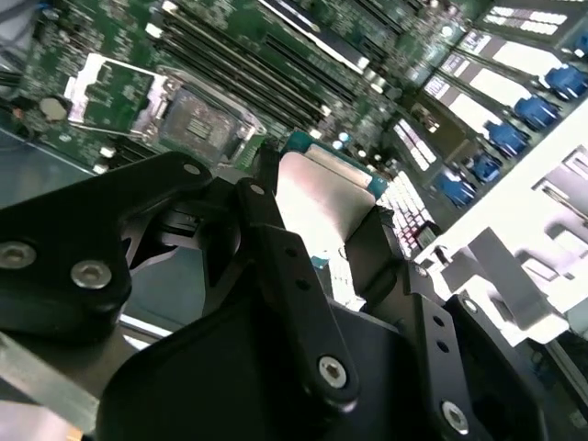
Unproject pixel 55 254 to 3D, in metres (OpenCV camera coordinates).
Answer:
(-0.041, 0.006, 0.063)

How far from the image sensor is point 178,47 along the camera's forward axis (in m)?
0.29

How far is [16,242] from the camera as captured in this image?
0.202 feet

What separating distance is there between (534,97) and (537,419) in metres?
0.19

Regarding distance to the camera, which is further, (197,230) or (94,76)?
(94,76)

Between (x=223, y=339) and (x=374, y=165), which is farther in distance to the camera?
(x=374, y=165)

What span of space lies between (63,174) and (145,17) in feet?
0.50

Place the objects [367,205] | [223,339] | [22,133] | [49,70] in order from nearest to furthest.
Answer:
[223,339]
[367,205]
[49,70]
[22,133]

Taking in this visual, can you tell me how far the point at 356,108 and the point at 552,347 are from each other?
1.38 m

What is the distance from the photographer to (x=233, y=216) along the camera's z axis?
10.3 cm

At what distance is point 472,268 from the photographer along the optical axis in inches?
16.21

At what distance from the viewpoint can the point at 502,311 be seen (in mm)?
463

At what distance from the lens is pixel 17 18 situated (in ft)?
0.92

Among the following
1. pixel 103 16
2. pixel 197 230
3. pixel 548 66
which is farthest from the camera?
pixel 103 16

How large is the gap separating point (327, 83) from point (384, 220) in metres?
0.20

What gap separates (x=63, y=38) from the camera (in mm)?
285

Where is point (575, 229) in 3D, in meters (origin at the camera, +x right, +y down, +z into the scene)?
(0.327, 0.012, 0.416)

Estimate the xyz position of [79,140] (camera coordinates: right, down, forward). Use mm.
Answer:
(-195, -72, 332)

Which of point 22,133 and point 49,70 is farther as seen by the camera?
point 22,133

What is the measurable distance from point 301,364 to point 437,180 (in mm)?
207

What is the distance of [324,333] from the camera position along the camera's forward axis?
6.9 centimetres

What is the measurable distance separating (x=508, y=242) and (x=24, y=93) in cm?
51.5

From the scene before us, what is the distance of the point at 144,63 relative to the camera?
297 millimetres
